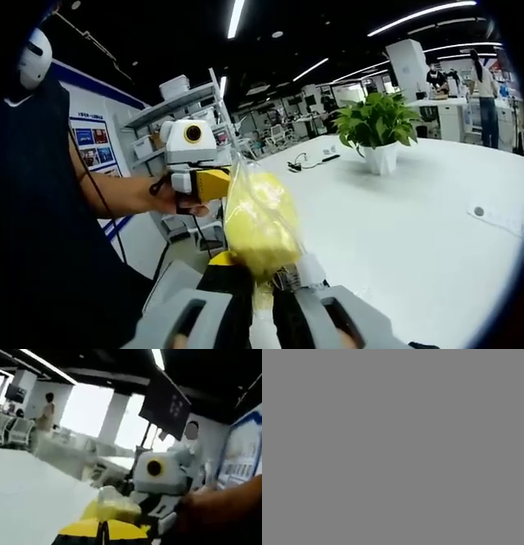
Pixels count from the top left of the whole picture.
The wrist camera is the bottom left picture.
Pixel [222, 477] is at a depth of 332.7 cm.
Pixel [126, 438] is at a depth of 495.4 cm.
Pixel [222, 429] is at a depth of 417.1 cm.
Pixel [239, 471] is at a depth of 251.5 cm.
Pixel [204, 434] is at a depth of 426.0 cm.
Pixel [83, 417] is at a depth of 523.1 cm.
